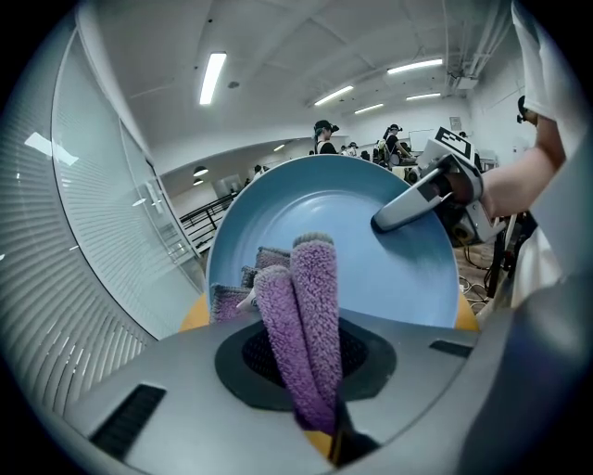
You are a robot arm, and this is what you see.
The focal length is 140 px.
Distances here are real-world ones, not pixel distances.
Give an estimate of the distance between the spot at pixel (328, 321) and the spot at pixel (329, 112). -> 742.6 centimetres
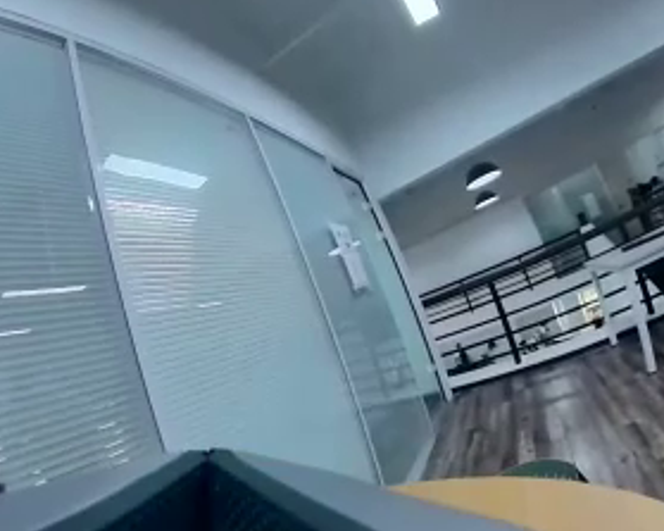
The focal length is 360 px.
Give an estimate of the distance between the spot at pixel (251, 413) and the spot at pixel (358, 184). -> 305.3 centimetres
